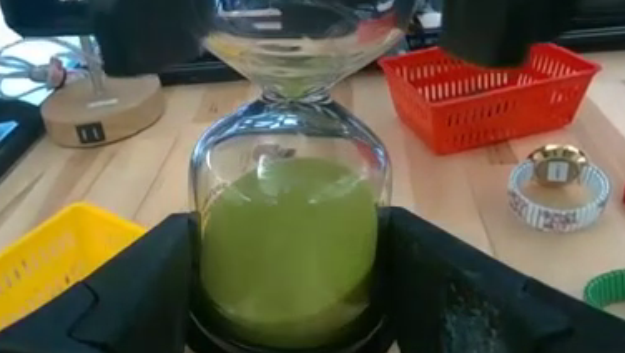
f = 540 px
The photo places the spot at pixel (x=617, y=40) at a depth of 0.630 m.
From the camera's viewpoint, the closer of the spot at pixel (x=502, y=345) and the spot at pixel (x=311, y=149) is the spot at pixel (x=502, y=345).
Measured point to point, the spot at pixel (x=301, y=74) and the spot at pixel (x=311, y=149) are 0.013 m apart.
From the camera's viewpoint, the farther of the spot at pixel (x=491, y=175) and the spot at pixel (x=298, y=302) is the spot at pixel (x=491, y=175).
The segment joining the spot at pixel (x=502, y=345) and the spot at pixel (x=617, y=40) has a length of 0.664 m.
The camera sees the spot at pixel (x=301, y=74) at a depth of 0.091 m.
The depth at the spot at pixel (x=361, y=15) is 0.086 m.
